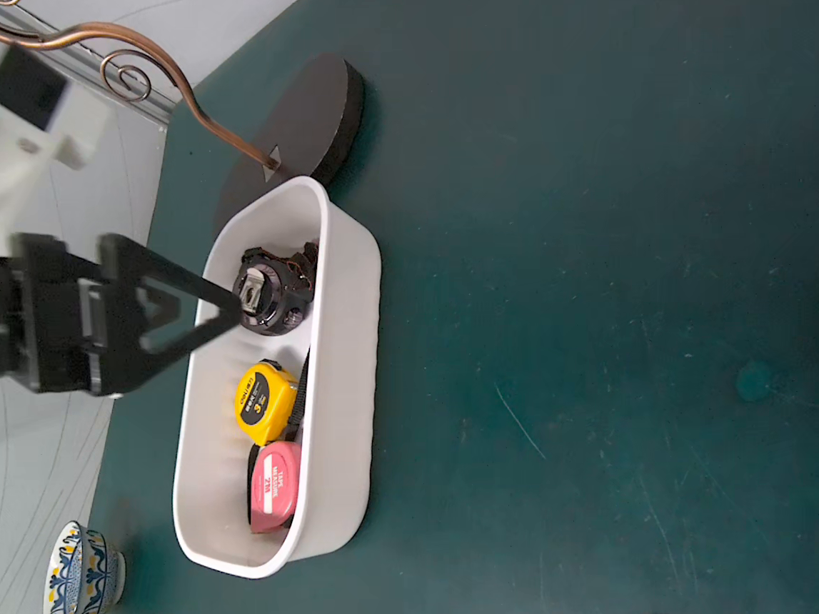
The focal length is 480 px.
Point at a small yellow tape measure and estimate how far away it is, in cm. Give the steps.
Location: (268, 389)
Edges: (244, 431), (285, 371)
Apparent size = sqrt((285 - 244)^2 + (431 - 371)^2) = 73 px
True size: about 5.7 cm
Distance = focal length * true size / apparent size = 480 * 5.7 / 73 = 37.5 cm
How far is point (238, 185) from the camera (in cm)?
50.5
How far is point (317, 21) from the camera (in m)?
0.505
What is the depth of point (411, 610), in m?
0.279
